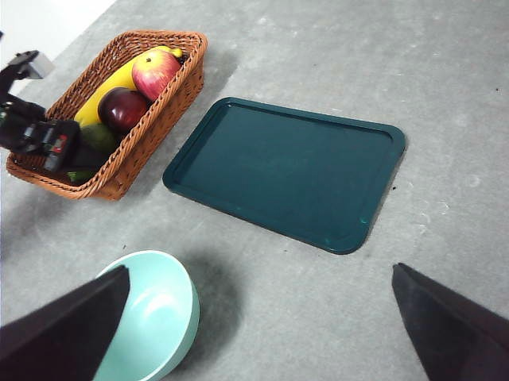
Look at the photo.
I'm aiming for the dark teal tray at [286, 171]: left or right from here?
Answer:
Going by the photo, right.
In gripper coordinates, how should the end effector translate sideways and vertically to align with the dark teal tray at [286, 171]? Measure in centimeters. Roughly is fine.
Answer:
Go 3 cm right and 6 cm down.
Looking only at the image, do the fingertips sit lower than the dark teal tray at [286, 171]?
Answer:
Yes.
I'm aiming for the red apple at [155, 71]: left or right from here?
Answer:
Going by the photo, left.
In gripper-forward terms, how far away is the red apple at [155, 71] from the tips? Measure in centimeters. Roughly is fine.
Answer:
I'd say 40 cm.
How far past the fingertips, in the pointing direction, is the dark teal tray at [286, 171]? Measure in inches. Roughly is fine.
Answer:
That'd be 11 in.
